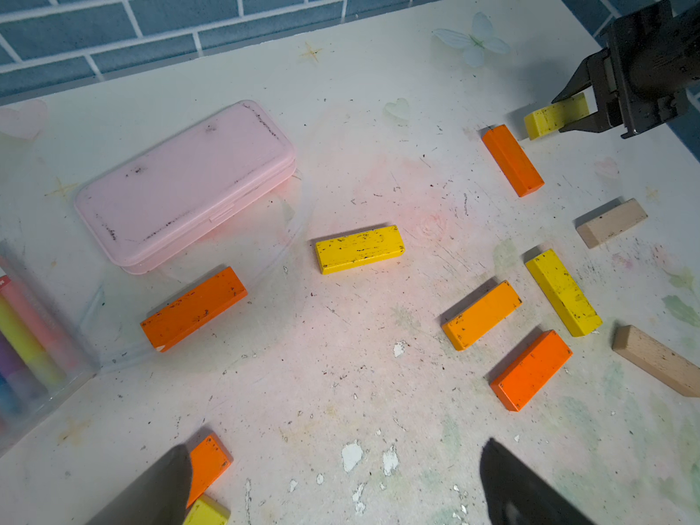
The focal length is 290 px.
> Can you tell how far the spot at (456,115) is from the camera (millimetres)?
~402 millimetres
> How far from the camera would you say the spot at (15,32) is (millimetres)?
~292 millimetres
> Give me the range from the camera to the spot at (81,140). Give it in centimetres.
~30.2 centimetres
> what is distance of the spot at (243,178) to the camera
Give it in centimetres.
~28.6 centimetres
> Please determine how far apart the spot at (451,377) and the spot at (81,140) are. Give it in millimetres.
~444 millimetres
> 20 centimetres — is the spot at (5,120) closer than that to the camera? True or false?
False
